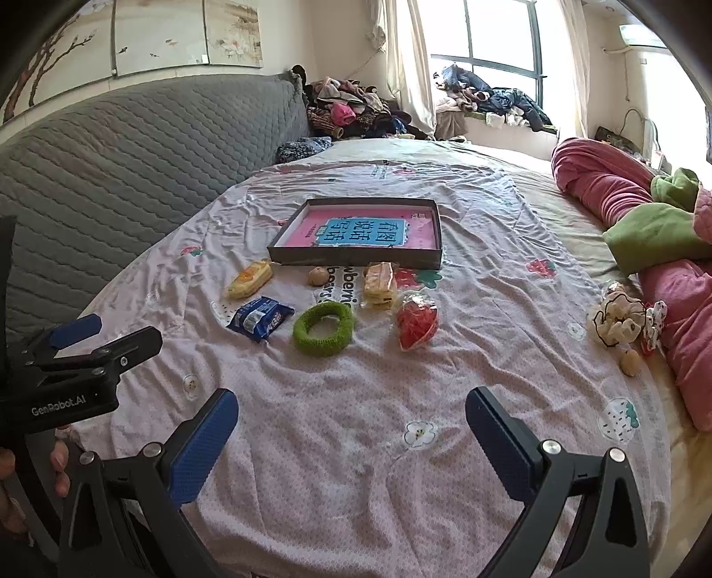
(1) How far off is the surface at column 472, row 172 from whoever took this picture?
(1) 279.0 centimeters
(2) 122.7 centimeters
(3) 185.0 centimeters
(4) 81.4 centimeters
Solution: 4
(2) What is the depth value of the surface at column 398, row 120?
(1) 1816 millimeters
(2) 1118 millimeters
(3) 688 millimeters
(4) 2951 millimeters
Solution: 1
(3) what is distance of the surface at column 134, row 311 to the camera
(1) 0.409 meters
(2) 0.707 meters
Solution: 1
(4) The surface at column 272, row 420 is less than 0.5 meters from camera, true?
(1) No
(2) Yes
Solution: 2
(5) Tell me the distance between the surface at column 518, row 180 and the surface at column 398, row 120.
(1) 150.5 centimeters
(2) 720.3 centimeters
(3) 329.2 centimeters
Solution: 1
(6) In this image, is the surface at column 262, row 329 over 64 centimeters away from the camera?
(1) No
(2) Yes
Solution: 1
